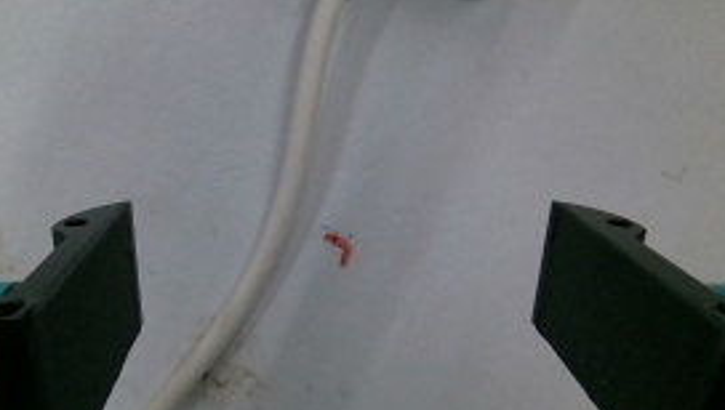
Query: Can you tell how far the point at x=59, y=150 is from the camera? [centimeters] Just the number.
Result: 16.6
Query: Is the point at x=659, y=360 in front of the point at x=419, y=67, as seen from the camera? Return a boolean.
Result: True
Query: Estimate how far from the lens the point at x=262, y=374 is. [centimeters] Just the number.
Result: 17.3
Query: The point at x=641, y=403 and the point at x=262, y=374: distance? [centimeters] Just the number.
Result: 11.3
